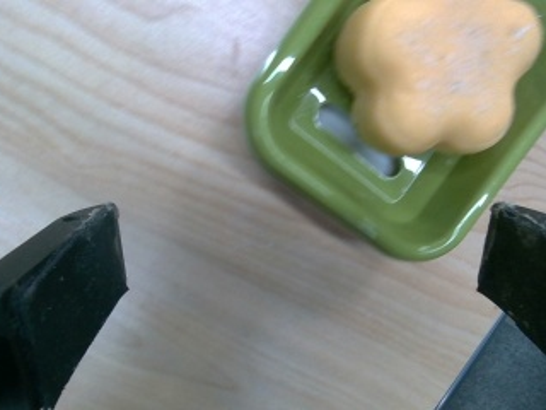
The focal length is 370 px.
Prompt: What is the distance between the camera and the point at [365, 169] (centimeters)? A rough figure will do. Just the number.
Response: 16

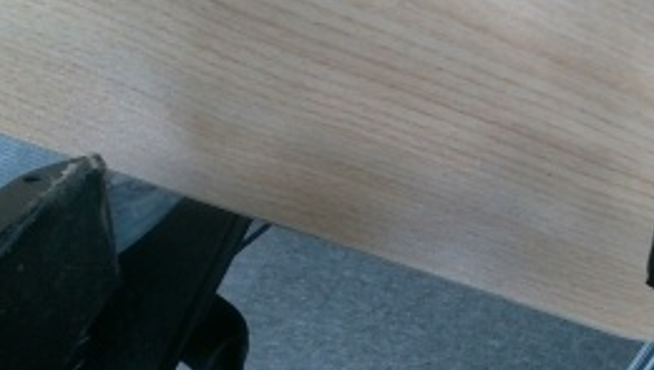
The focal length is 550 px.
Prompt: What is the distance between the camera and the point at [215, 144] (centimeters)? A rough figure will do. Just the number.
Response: 12

